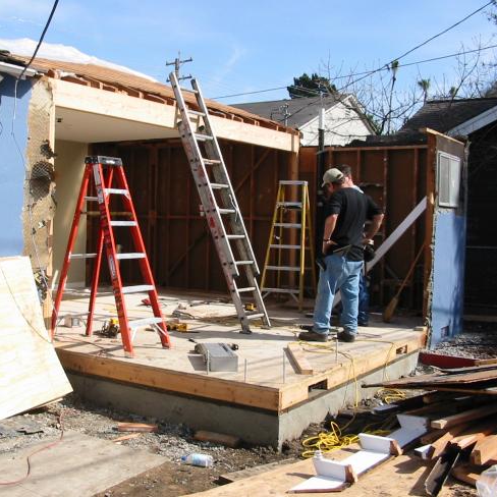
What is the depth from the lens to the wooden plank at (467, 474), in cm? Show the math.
Opposite edges: (453, 468), (476, 480)
Real span across the view ≈ 16.6 cm
Apparent span = √((476 − 453)² + (480 − 468)²) = 26 px
Focal length ≈ 650 px
Distance = focal length × real span / apparent span = 650 × 16.6 / 26 = 415.0 cm
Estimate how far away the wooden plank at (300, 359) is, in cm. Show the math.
Opposite edges: (290, 343), (307, 374)
Real span across the view ≈ 32.4 cm
Apparent span = √((307 − 290)² + (374 − 343)²) = 35 px
Distance = focal length × real span / apparent span = 650 × 32.4 / 35 = 601.7 cm
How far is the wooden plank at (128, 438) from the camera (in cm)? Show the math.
Opposite edges: (113, 442), (139, 433)
Real span across the view ≈ 22.5 cm
Apparent span = √((139 − 113)² + (442 − 433)²) = 28 px
Distance = focal length × real span / apparent span = 650 × 22.5 / 28 = 522.3 cm
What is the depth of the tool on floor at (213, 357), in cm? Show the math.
Opposite edges: (195, 352), (236, 352)
Real span across the view ≈ 35.0 cm
Apparent span = 236 − 195 = 41 px
Distance = focal length × real span / apparent span = 650 × 35.0 / 41 = 554.9 cm
